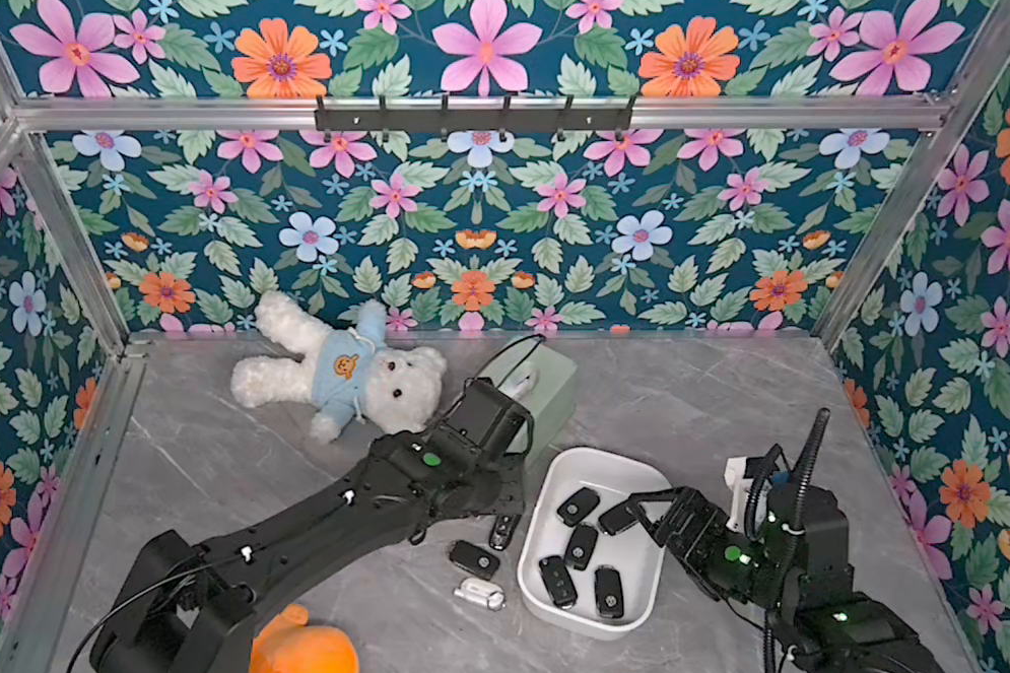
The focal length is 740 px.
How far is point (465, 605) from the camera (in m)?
0.930
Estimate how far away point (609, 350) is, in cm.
121.2
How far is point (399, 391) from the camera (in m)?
1.048
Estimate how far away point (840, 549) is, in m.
0.631
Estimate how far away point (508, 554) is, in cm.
97.8
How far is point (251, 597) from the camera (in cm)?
47.9
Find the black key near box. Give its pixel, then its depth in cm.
(559, 576), 94.1 cm
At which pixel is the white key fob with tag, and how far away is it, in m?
(474, 590), 0.937 m
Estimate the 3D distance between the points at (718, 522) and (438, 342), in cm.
60.8
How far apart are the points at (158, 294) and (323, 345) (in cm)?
31.3
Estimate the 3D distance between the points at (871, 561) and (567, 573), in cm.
41.8
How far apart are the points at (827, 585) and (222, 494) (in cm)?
75.7
